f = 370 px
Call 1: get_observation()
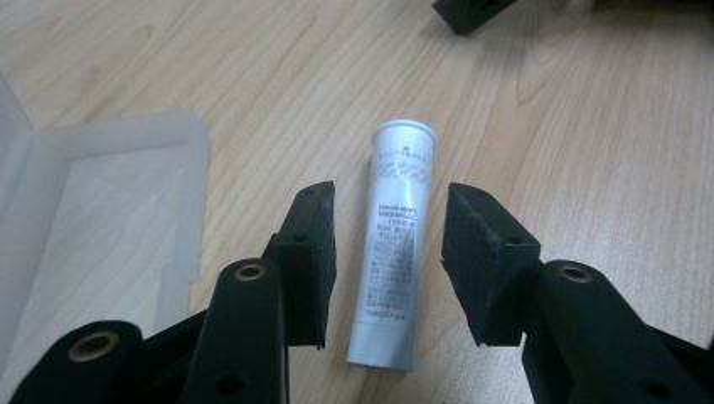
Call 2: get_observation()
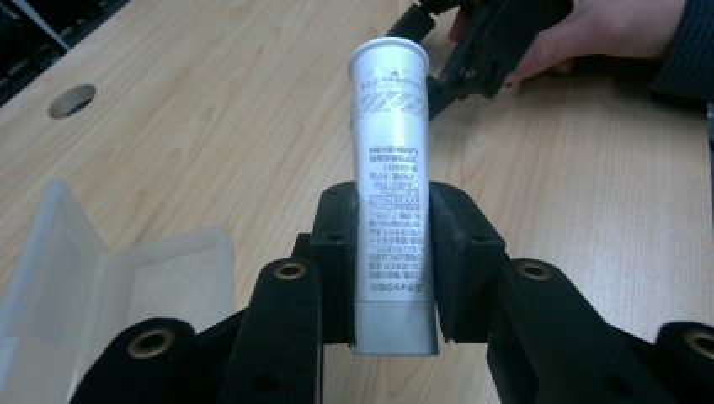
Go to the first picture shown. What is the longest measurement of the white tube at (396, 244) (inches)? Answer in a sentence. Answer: My estimate is 3.4 in.
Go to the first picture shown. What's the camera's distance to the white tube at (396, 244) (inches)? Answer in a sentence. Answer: Its depth is about 4.7 in.
